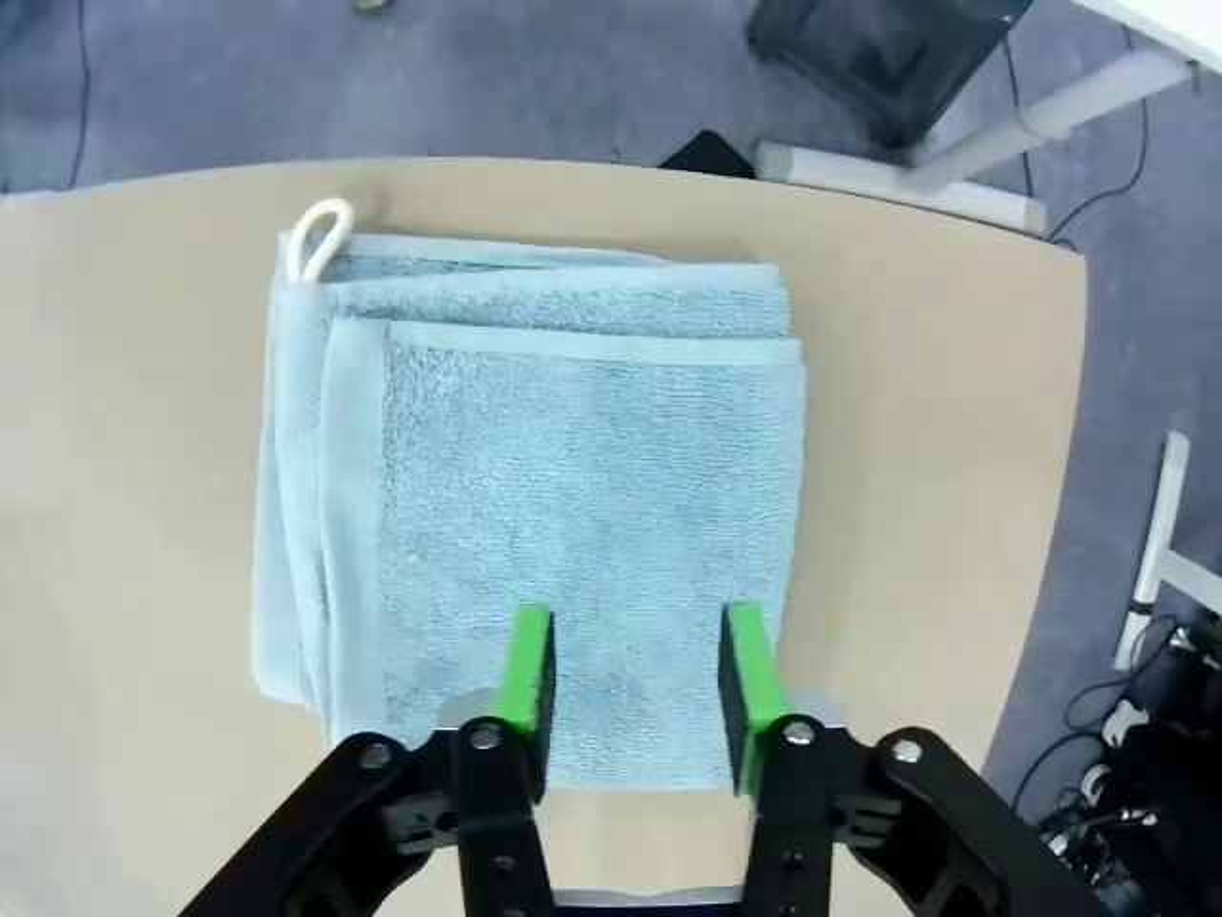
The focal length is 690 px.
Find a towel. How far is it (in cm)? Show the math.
Location: (608, 478)
Edges: (323, 545), (789, 567)
Size in pixels = √((789 − 323)² + (567 − 545)²) = 467 px
True size ≈ 15.1 cm
Distance from the camera = focal length × true size ÷ size in pixels = 690 × 15.1 ÷ 467 = 22.3 cm
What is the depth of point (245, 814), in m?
0.28
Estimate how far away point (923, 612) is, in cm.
23.6
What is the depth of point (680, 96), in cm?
101.8
